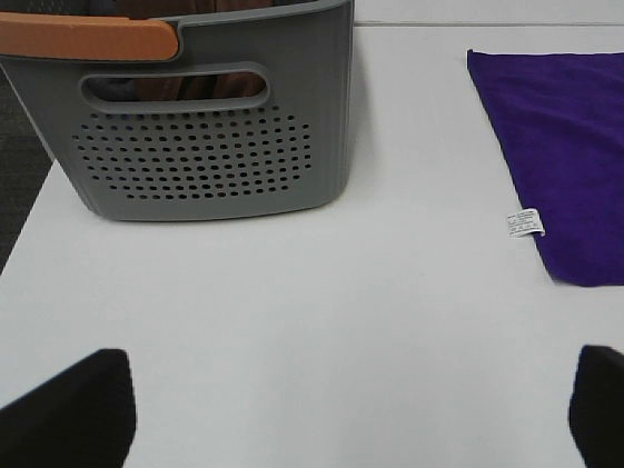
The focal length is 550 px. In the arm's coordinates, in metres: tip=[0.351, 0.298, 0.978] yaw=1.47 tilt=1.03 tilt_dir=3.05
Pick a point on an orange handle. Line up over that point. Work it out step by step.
Orange handle: pixel (89, 39)
Spot straight below the gripper: below the image
Gap right in the image ≈ -0.152 m
Gap up in the image ≈ 0.238 m
Image right, in the arm's axes = (cos(yaw), sin(yaw)) = (cos(1.47), sin(1.47)) = (0.101, 0.995)
Image up, in the arm's axes = (-sin(yaw), cos(yaw)) = (-0.995, 0.101)
Move = gap right × image right + gap up × image up = -0.152 × (0.101, 0.995) + 0.238 × (-0.995, 0.101) = (-0.252, -0.127) m
Goal = tip + move = (0.351, 0.298) + (-0.252, -0.127) = (0.099, 0.171) m
Length of the move = √((-0.252)² + (-0.127)²) = 0.282 m
Lined up before the move (within 0.02 m)? 0.282 ≥ 0.02, so no
